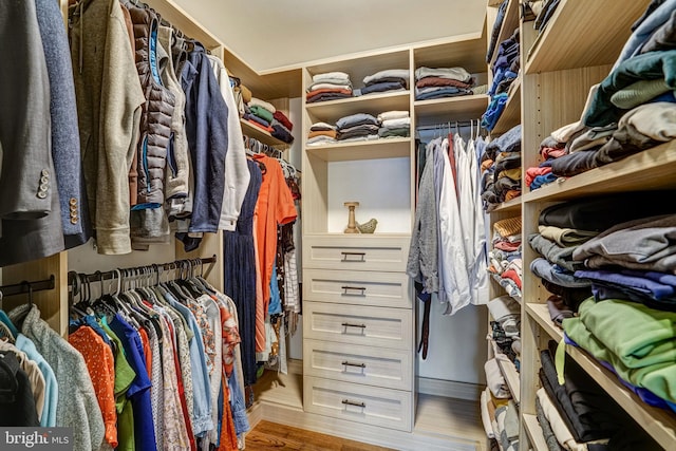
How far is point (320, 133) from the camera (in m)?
1.96
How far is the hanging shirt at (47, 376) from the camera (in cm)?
76.2
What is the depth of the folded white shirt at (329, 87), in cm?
190.9
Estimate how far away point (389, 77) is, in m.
1.81
